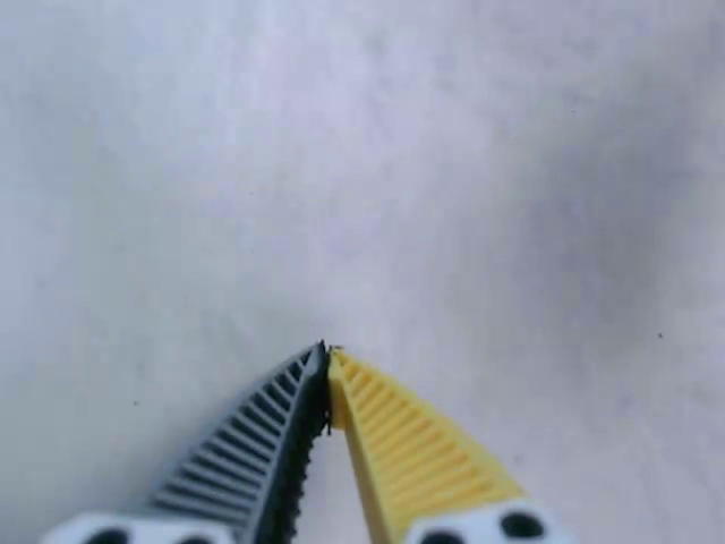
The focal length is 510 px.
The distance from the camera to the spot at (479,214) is 0.15 m.
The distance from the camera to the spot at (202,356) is 0.15 m.
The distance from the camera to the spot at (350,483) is 0.14 m.
